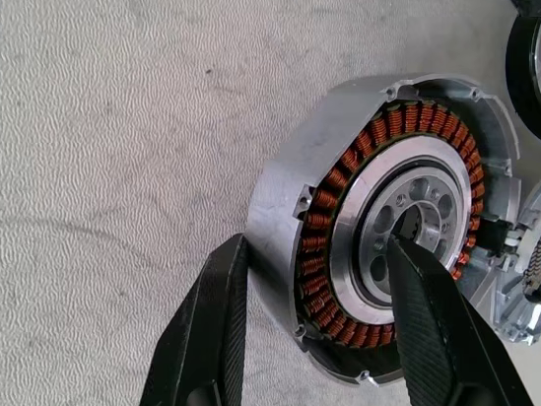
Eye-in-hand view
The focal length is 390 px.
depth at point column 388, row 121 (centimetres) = 9.8
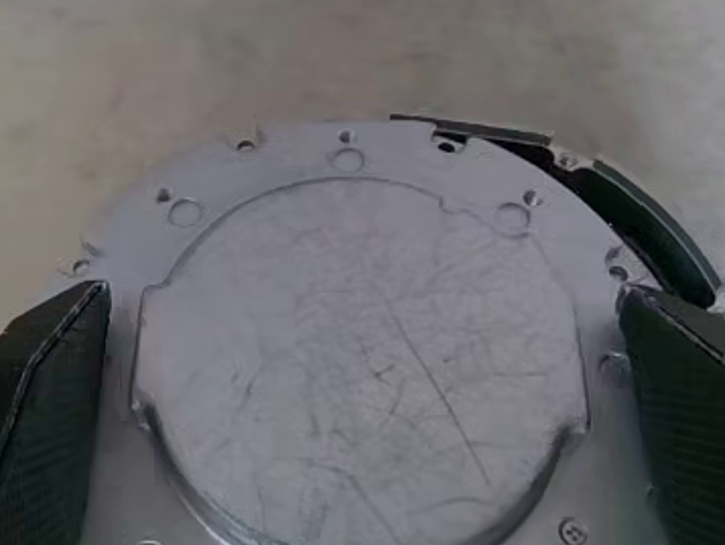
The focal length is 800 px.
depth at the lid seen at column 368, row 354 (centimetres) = 9.9
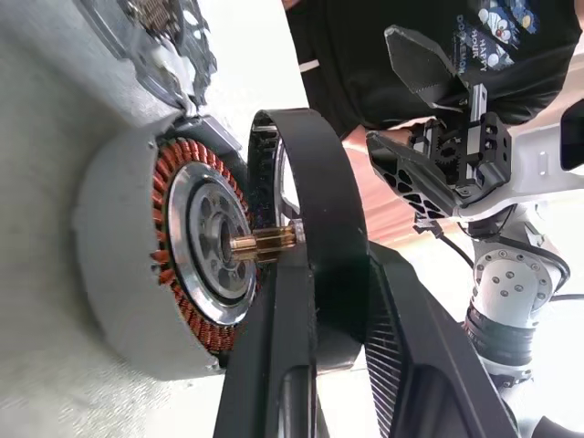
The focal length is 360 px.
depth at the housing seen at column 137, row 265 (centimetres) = 9.8
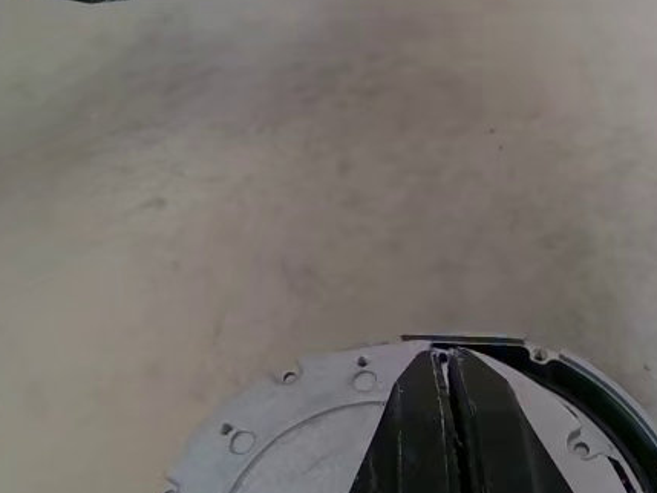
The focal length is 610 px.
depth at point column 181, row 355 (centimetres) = 18.9
